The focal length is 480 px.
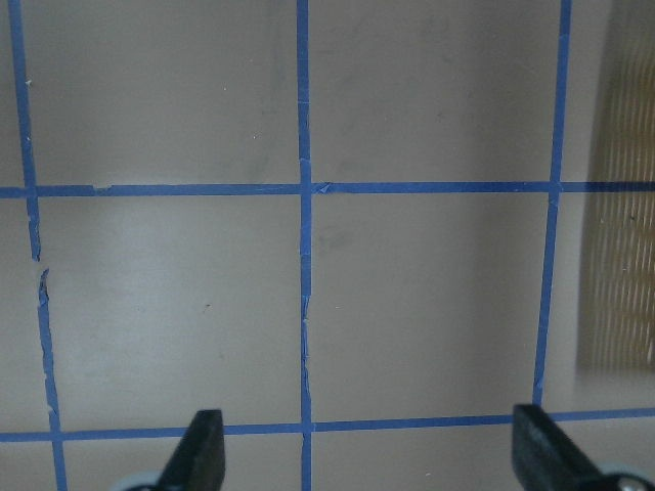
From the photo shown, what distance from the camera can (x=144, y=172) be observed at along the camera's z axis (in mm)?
424

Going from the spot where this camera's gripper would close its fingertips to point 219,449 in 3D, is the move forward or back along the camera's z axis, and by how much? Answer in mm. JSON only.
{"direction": "back", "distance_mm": 19}

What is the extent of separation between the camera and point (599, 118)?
44.3cm

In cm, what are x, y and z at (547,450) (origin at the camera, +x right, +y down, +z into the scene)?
(5.6, 5.2, 12.2)

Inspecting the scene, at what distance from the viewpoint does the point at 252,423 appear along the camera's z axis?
478 millimetres

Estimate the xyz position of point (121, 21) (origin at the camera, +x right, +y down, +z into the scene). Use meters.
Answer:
(-0.175, -0.190, 0.399)

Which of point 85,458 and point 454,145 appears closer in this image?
point 454,145

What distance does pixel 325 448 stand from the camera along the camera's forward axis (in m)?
0.489

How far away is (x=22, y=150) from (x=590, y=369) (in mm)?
585

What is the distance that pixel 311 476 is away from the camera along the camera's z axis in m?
0.494

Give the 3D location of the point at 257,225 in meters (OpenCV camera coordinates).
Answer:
(-0.066, -0.020, 0.440)

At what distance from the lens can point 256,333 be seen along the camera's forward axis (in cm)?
46.0

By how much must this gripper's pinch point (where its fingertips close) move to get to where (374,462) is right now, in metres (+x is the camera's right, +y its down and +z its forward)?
(0.035, 0.168, 0.335)

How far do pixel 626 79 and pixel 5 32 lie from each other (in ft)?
1.800

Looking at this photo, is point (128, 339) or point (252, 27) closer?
point (252, 27)

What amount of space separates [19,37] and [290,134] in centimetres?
23.9

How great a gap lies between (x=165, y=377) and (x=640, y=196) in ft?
1.621

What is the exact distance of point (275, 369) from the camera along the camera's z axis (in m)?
0.469

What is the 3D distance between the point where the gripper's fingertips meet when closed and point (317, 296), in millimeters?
298

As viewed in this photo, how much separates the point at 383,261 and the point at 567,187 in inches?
7.46

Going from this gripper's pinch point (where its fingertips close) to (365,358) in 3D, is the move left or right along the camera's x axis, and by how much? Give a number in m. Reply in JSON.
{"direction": "right", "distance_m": 0.025}

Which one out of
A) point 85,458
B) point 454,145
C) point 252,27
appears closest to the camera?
point 252,27

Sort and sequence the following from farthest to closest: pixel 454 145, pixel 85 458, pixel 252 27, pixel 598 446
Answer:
pixel 598 446 > pixel 85 458 > pixel 454 145 > pixel 252 27

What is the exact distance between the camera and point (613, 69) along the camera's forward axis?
1.427 feet

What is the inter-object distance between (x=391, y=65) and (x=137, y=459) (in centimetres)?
45.2

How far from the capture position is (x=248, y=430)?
47.9cm
